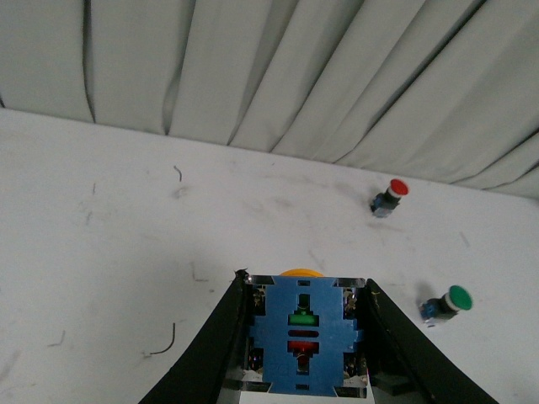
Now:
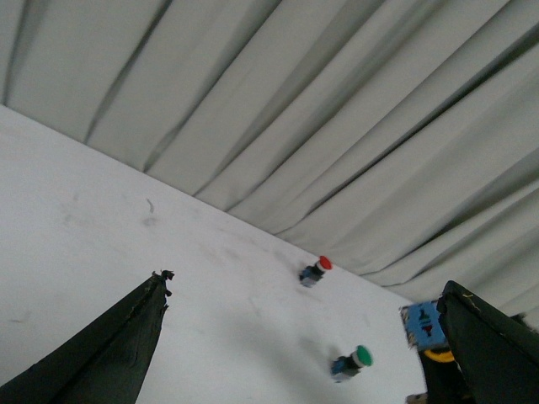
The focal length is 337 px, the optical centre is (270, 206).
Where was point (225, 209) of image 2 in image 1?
[268, 149]
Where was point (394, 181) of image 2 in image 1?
[482, 58]
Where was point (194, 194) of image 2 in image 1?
[227, 143]
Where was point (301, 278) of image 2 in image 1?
[373, 209]
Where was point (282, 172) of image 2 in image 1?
[319, 92]
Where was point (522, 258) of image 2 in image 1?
out of view
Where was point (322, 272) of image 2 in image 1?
[396, 198]
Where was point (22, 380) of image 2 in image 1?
on the gripper
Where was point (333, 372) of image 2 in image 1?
[424, 317]
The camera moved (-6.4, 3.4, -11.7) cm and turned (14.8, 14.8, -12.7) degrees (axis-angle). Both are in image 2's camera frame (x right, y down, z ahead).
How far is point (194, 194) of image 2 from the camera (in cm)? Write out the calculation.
Match in image 1: (227, 143)
Lens distortion: small
Without the rotation = (227, 143) rotated by (-14.8, -14.8, 12.7) degrees = (142, 211)
Parallax in x = 142 - 194 = -52 px
Pixels from centre = 142 - 270 = -128 px
Depth = (focal length * move right - pixels from centre * move ahead) / parallax = (337 * (-6.4) - (-128) * (-11.7)) / (-52) = (-2156.8 - 1497.6) / (-52) = -3654.4 / (-52) = 70.3 cm
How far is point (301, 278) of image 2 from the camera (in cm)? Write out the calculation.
Match in image 1: (373, 209)
Lens distortion: small
Without the rotation = (373, 209) rotated by (-14.8, -14.8, 12.7) degrees = (273, 309)
Parallax in y = 309 - 278 = 31 px
Pixels from centre = 309 - 206 = 103 px
Depth = (focal length * move down - pixels from centre * move ahead) / parallax = (337 * 3.4 - 103 * (-11.7)) / 31 = (1145.8 - (-1205.1)) / 31 = 2350.9 / 31 = 75.8 cm
